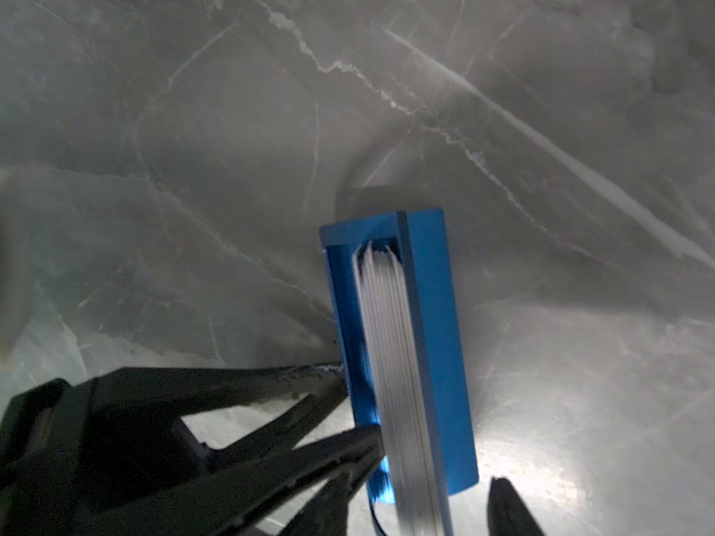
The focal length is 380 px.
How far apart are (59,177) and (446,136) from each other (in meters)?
0.199

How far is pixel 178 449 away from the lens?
131 mm

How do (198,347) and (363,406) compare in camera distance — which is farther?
(198,347)

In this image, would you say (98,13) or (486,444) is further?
(98,13)

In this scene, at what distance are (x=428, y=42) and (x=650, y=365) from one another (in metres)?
0.129

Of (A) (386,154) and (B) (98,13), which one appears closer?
(A) (386,154)

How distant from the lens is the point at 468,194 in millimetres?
134

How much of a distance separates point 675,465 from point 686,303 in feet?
0.180

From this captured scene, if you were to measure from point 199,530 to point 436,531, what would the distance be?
0.066m

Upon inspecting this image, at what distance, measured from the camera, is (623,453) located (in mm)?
125

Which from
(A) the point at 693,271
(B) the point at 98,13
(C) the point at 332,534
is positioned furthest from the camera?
(B) the point at 98,13

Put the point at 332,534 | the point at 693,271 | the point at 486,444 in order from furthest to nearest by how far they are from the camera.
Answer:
the point at 486,444 → the point at 693,271 → the point at 332,534

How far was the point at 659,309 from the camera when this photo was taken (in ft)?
0.376

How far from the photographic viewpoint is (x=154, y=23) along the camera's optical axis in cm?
17.7

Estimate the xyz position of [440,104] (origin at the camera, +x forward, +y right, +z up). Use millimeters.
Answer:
(134, 30, 54)

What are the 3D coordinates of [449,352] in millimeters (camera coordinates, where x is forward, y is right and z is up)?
(132, 34, -28)

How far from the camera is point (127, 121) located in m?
0.191

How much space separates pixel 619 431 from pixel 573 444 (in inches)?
0.65

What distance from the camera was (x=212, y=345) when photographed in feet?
0.631

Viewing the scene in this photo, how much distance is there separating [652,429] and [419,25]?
0.509 ft

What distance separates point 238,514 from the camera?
0.326ft

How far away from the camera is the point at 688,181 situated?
107 mm

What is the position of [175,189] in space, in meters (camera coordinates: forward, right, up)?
(0.186, -0.081, 0.033)
